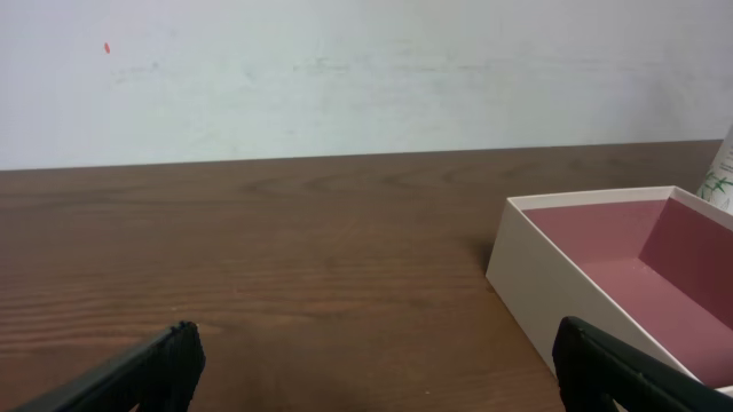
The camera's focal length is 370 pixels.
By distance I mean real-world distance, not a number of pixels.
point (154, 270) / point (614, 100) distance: 29.3 in.
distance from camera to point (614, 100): 25.5 in.
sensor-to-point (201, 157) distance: 21.9 in.
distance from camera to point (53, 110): 19.1 in.
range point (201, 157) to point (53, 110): 7.4 in.
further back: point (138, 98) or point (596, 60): Point (596, 60).
